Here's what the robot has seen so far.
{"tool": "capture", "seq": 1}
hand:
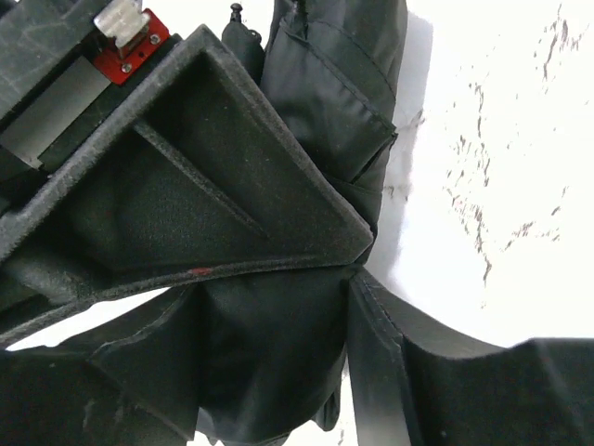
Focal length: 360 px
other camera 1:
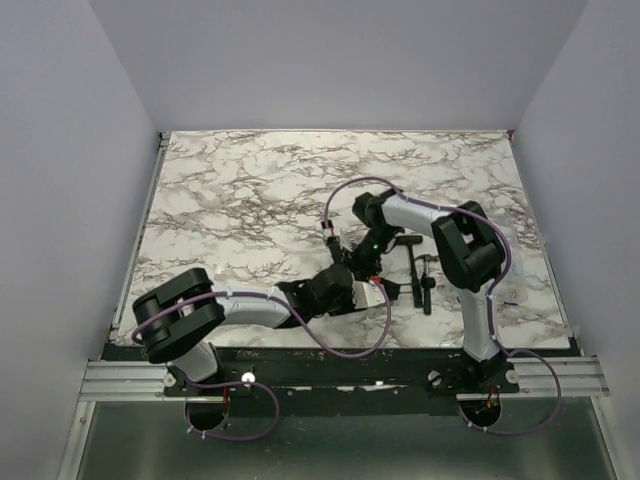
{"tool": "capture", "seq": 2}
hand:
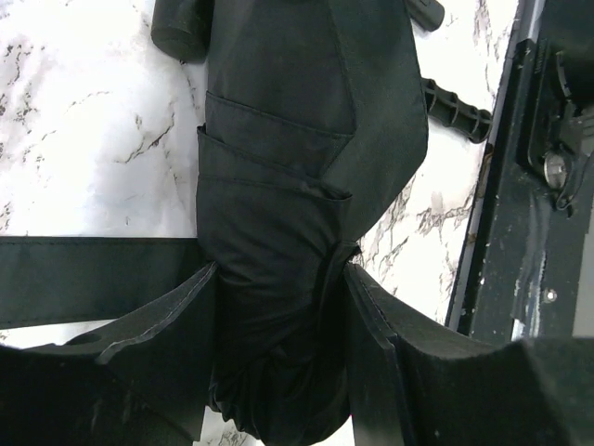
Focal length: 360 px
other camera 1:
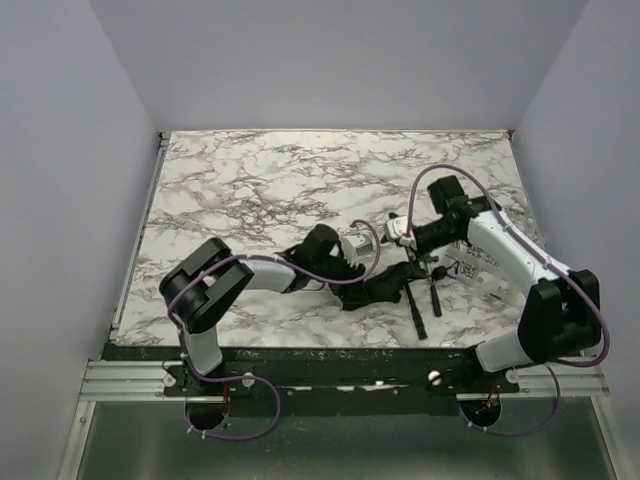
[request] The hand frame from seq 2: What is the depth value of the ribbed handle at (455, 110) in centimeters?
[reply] 21
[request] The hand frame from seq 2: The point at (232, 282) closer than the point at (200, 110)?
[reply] yep
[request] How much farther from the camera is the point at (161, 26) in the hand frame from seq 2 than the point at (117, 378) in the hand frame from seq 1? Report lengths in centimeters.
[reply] 7
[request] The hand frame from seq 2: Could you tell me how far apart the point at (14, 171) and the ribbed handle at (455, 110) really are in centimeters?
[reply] 22
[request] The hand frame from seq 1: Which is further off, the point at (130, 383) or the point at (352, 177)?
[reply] point at (352, 177)
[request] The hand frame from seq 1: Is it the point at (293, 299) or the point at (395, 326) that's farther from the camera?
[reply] point at (293, 299)
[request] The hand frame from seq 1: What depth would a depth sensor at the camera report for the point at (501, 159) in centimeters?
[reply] 14
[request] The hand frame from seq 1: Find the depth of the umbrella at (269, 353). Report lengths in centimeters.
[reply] 12
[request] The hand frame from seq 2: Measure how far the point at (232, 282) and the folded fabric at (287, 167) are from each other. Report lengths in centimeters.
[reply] 4
